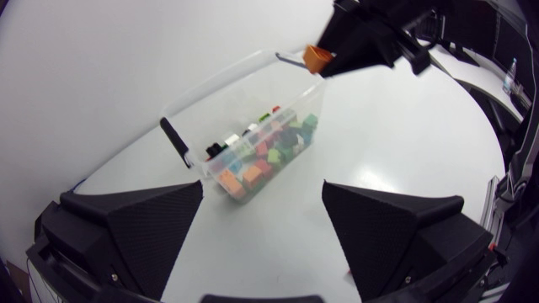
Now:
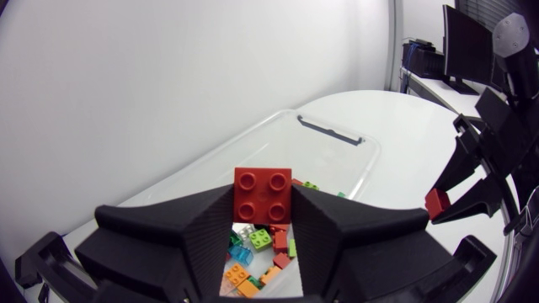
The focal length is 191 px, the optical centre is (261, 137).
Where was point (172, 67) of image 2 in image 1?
[178, 24]
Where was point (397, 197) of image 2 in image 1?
[368, 129]
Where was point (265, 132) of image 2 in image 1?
[250, 65]
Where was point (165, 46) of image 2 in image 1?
[172, 8]
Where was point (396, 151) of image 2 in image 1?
[375, 93]
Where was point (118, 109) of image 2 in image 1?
[134, 61]
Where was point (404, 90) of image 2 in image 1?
hidden
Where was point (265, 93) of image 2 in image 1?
[260, 42]
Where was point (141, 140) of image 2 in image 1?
[154, 84]
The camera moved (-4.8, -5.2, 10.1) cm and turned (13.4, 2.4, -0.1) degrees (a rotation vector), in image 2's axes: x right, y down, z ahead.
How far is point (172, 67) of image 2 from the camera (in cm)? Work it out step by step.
Same point in image 1: (178, 24)
Lens distortion: too large to triangulate
Depth by eye: about 40.1 cm
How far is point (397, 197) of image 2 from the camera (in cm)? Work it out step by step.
Same point in image 1: (368, 129)
Lens distortion: too large to triangulate
Depth by eye: about 32.8 cm
